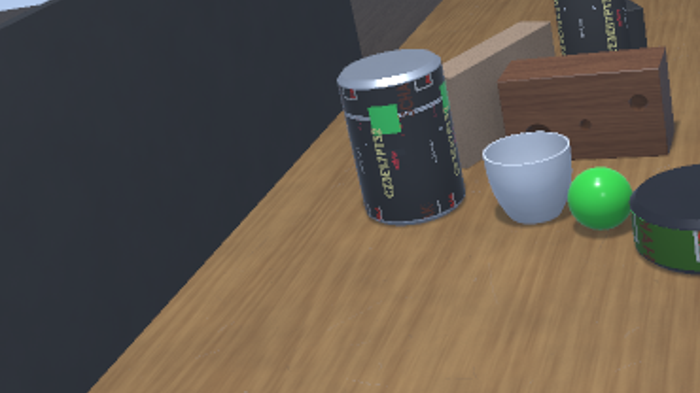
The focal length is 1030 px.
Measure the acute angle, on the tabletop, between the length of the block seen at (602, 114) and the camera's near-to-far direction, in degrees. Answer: roughly 64°
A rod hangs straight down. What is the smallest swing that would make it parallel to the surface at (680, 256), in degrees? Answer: roughly 0°
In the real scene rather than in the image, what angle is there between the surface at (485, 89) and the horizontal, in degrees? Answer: roughly 90°
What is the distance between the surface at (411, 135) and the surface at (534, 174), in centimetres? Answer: roughly 8.7 cm
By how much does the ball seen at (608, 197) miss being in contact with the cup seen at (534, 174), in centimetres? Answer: roughly 0.7 cm
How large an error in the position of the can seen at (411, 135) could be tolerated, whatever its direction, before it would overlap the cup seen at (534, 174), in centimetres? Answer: roughly 2.8 cm
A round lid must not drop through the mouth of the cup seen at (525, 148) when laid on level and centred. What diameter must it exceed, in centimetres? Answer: roughly 5.4 cm
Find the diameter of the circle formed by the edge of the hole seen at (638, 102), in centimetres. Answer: roughly 1.3 cm
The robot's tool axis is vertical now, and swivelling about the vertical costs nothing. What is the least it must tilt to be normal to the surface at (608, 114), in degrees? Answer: roughly 90°
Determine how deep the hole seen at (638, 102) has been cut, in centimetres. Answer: roughly 0.9 cm
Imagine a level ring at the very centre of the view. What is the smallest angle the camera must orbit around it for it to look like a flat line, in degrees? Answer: roughly 23°
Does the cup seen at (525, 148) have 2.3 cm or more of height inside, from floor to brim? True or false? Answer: true
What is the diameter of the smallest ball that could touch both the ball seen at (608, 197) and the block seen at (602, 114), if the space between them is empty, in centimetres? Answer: roughly 9.0 cm
